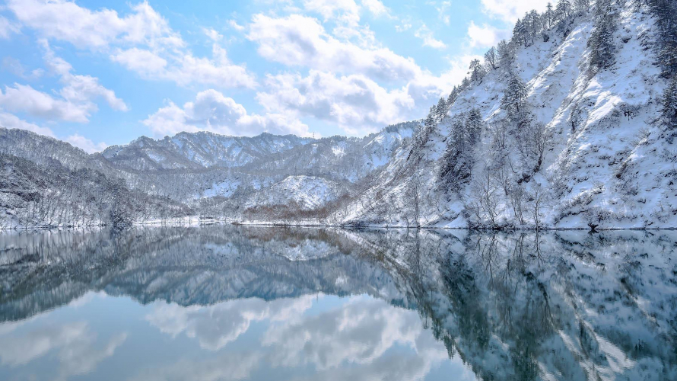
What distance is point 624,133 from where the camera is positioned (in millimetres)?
79250

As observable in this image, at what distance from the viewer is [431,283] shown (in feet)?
99.8

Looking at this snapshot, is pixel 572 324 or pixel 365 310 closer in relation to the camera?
pixel 572 324

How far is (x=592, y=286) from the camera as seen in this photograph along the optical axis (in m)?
25.2

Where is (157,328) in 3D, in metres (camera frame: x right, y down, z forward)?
(-11.05, 8.45, 21.48)

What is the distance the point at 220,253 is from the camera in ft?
220

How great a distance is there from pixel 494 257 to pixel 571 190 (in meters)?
51.3

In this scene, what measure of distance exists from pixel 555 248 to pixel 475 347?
38081 millimetres

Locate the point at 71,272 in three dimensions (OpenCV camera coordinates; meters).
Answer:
(-31.84, 9.74, 41.81)

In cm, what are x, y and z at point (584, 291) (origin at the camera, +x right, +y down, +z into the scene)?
(1684, 690, 2403)

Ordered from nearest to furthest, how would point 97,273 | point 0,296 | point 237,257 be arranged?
1. point 0,296
2. point 97,273
3. point 237,257

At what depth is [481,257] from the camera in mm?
41969

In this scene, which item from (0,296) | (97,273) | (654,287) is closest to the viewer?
(654,287)

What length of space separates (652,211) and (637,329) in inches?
2559

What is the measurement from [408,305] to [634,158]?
7549 cm

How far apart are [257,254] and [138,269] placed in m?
22.1

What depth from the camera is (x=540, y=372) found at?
1308 centimetres

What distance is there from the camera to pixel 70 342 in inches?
736

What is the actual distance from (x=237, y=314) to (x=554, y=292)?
2176 cm

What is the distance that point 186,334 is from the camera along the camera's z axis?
66.7ft

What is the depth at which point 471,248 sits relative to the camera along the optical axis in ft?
173

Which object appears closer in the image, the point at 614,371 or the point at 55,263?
the point at 614,371
